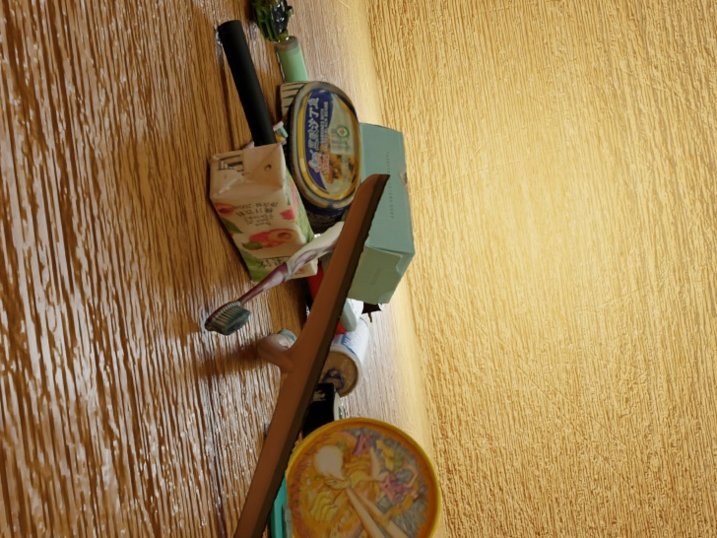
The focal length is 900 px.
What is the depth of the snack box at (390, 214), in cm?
86.7
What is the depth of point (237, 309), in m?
0.610
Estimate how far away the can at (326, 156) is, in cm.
85.0
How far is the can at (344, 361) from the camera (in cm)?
91.6
